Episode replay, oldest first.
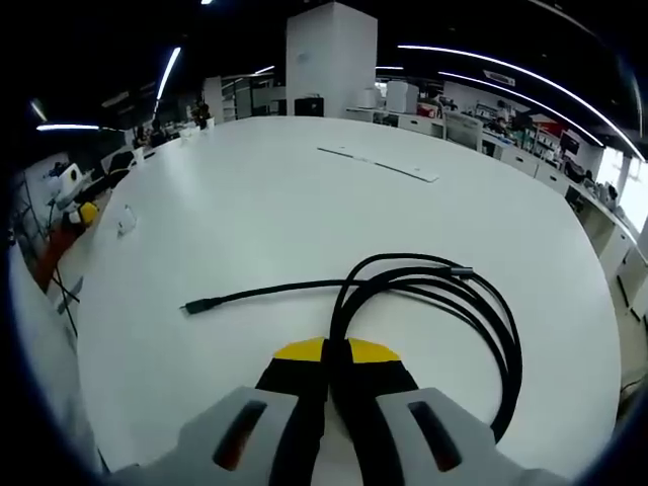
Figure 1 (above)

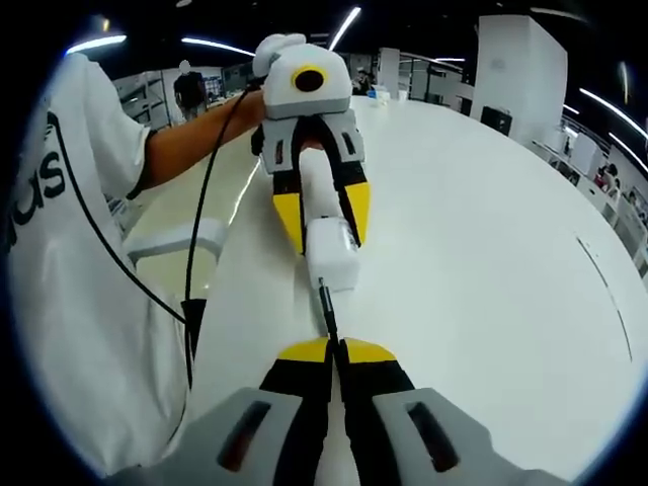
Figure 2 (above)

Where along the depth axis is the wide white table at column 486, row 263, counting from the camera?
183 mm, roughly.
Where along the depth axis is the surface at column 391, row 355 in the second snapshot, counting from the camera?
Somewhere near 90 mm.
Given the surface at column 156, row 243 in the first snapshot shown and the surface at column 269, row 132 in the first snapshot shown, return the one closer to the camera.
I'd say the surface at column 156, row 243 in the first snapshot shown.
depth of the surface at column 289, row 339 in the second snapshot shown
Looks like 137 mm.
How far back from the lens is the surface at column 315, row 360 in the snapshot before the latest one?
It's 86 mm away.
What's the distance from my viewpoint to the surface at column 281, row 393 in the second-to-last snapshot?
Estimated at 62 mm.
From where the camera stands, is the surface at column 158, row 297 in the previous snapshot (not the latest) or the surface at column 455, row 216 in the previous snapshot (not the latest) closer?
The surface at column 158, row 297 in the previous snapshot (not the latest) is the nearer one.
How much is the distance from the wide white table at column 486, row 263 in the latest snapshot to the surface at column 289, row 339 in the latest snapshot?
Around 201 mm, point to point.
